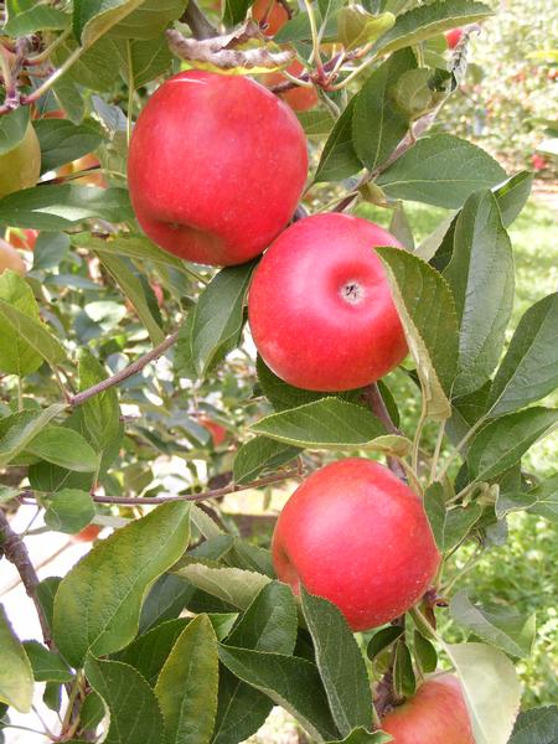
what is distance of the green leaf at (481, 289) to the camera
Answer in millimetres. Number only.
=> 523
Range to the point at (341, 583), in millimetres? Number only.
=> 509
Estimate how far from the lens the shaded leaf at (104, 588) is. Answer in millimetres. Number only.
=> 476
Judge whether the red apple at (215, 166) lies more than 260mm away from the camera. Return a boolean.
=> True
How far into the scene is the point at (51, 475), counting from the camera, in millimetres? Number only.
=> 594
